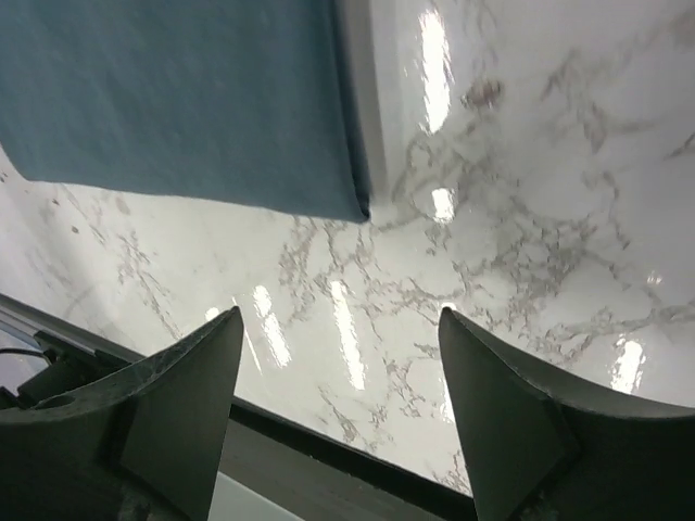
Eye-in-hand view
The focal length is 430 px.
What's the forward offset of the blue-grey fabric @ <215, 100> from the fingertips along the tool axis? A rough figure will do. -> approximately 7cm
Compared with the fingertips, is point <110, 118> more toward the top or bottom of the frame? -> top
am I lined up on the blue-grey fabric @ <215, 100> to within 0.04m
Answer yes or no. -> no
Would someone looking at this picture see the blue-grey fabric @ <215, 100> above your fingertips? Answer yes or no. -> yes
